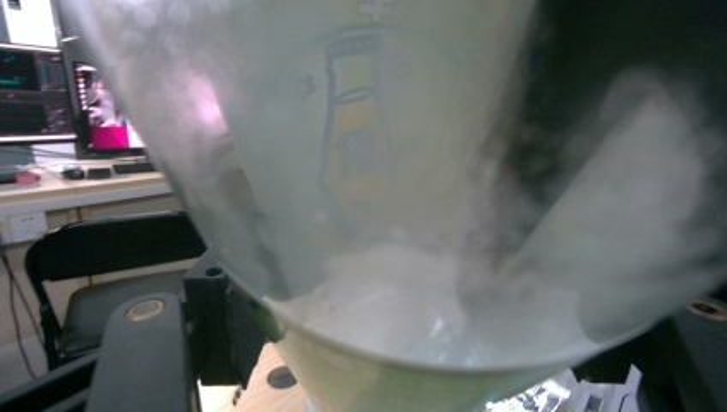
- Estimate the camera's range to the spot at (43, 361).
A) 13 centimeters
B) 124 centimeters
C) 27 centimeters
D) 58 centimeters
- B
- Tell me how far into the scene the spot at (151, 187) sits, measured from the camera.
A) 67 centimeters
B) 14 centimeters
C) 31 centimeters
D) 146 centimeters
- D
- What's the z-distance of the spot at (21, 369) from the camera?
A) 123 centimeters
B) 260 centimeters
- A
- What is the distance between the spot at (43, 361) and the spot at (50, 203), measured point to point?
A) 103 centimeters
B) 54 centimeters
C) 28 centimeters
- B
